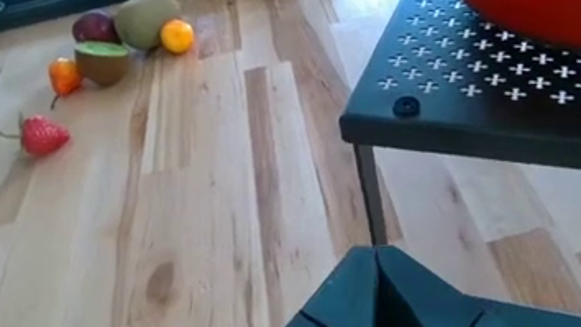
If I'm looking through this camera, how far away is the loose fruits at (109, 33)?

55 cm

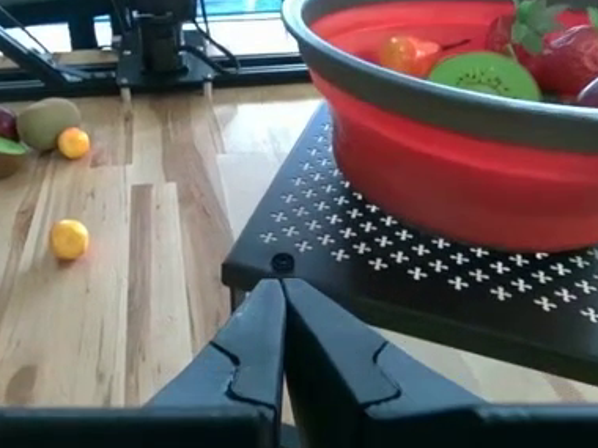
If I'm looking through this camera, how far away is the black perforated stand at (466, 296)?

21 cm

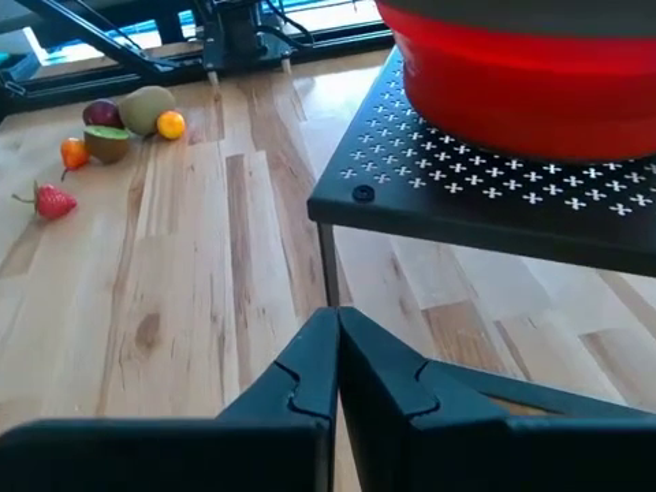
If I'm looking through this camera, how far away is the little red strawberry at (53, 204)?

41 cm

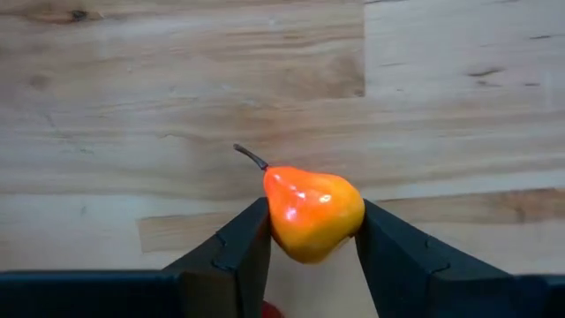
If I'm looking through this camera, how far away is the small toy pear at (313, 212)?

8 cm

